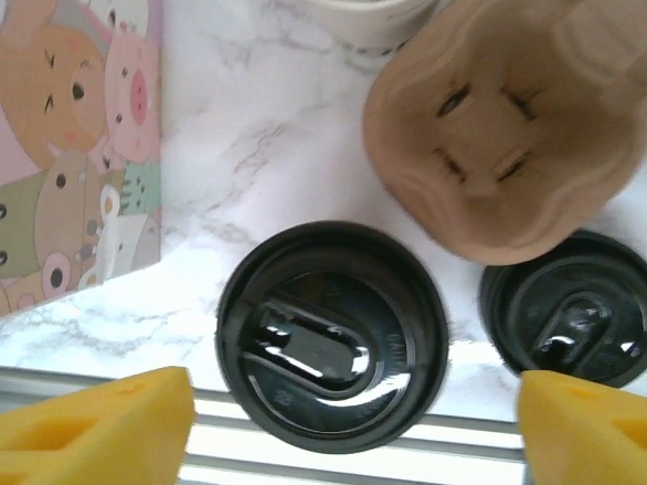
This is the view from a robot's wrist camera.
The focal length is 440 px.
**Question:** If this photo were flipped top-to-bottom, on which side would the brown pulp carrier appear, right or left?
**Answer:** right

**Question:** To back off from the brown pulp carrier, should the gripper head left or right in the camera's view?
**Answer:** left

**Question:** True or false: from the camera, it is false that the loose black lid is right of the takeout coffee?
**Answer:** false

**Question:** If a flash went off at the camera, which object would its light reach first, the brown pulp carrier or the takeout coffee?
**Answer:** the takeout coffee

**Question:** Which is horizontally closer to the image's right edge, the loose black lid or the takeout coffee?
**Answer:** the loose black lid

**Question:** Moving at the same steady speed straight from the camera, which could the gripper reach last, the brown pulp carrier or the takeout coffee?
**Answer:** the brown pulp carrier

